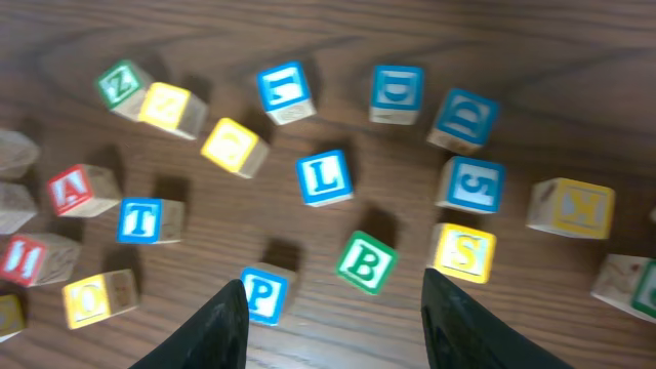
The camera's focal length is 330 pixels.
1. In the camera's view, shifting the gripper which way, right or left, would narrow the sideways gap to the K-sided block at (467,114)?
Right
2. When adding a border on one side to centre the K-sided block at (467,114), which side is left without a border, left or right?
Left
